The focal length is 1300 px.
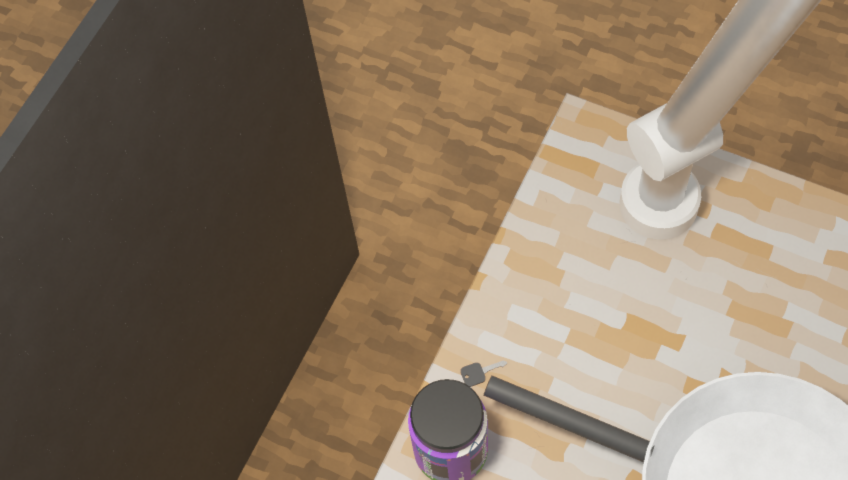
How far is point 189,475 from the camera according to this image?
1873 millimetres

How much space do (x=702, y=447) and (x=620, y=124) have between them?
38.6cm

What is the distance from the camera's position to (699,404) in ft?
4.249

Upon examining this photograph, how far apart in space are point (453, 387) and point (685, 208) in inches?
13.55

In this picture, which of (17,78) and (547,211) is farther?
(17,78)

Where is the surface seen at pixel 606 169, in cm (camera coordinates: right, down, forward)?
(20.4, -7.9, 145.2)

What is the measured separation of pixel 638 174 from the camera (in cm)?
140.7

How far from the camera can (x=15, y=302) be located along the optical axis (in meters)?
1.238

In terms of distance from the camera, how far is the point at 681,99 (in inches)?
46.37

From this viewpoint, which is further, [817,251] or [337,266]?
[337,266]

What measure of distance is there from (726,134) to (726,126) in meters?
0.017

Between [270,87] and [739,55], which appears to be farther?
[270,87]

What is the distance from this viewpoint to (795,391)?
50.84 inches

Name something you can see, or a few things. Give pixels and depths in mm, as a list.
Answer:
- jar [448,430]: 1207 mm

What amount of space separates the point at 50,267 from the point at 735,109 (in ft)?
4.736

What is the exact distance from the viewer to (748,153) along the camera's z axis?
2307 mm

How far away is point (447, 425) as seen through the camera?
120.9 centimetres

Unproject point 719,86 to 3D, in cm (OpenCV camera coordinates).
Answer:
(25.1, -13.0, 110.3)
